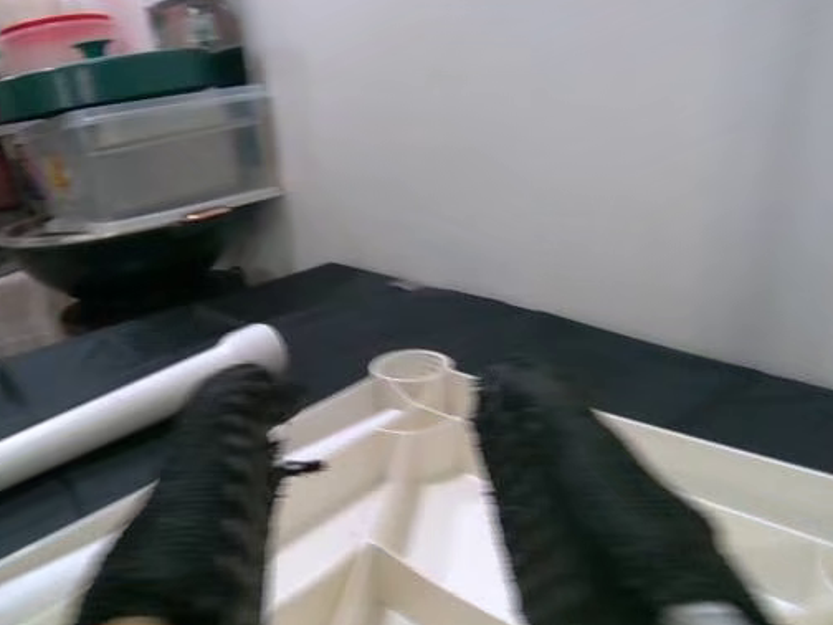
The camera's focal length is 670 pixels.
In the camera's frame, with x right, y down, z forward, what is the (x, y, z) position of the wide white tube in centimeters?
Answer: -13.8, 1.8, 51.6
